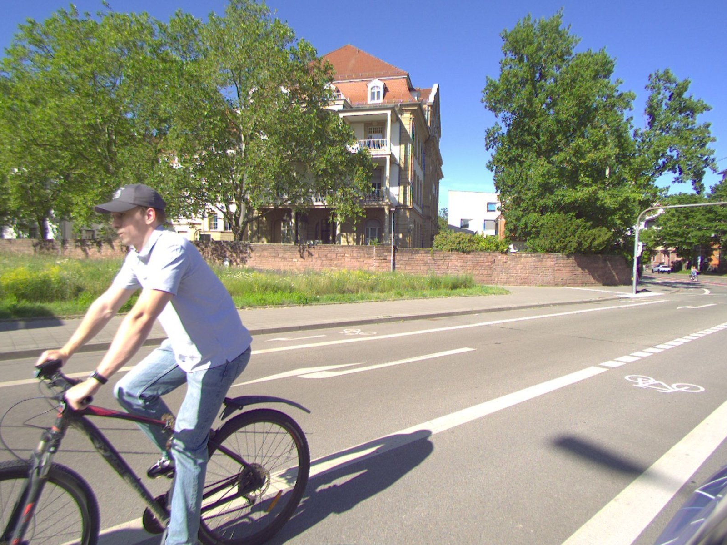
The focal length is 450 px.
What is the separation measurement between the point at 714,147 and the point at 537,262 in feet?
41.3

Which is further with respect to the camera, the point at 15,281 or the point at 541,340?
the point at 15,281

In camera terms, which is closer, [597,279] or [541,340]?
[541,340]

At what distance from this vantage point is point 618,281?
3626 centimetres

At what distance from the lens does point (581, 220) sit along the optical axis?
1265 inches

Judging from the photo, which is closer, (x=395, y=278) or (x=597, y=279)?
(x=395, y=278)

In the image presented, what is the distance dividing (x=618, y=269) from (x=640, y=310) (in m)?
22.0

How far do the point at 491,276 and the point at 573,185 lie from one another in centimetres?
962

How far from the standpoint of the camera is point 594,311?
643 inches

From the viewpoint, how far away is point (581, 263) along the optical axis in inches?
1312

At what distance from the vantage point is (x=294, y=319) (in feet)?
36.7

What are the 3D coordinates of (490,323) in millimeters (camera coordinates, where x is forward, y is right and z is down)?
(12411, 3459, 1323)

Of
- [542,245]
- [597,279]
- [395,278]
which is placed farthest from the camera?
[542,245]

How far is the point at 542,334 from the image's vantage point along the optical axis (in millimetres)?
10352

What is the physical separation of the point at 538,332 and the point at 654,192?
28883 mm

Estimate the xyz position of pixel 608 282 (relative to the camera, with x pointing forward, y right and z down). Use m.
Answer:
(35.24, 18.73, 0.75)

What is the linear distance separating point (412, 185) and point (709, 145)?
856 inches

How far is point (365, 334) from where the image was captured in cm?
1012

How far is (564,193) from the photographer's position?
3282cm

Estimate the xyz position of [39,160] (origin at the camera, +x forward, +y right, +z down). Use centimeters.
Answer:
(3035, -2244, -748)

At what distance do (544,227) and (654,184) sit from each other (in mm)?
8525

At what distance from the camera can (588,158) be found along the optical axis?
1260 inches

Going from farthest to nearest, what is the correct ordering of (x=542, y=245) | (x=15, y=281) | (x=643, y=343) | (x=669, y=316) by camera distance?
(x=542, y=245) → (x=669, y=316) → (x=15, y=281) → (x=643, y=343)
